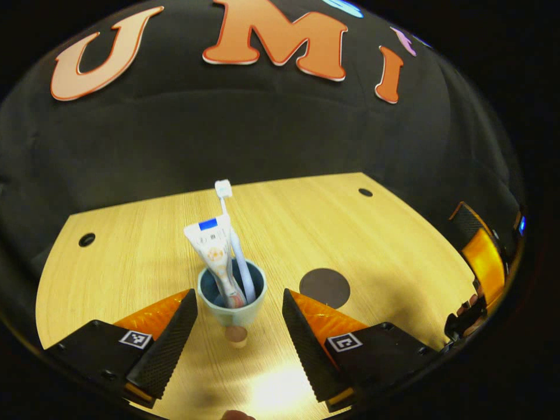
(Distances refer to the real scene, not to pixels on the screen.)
What distance is there between the spot at <291, 104> and the spot at <266, 141>? Use a full sentence. -> As the crow flies, the spot at <291, 104> to the spot at <266, 141> is 15.3 cm.
Is the spot at <275, 107> set back farther from the camera than the spot at <177, 93>? -> yes
Depth estimate for the spot at <266, 141>, please. Use a full sentence. -> Looking through the camera, the spot at <266, 141> is about 52.2 cm away.
Which is further into the scene, the spot at <277, 223> or the spot at <160, 327>? Use a full sentence. -> Between the spot at <277, 223> and the spot at <160, 327>, the greater distance from the camera belongs to the spot at <277, 223>.
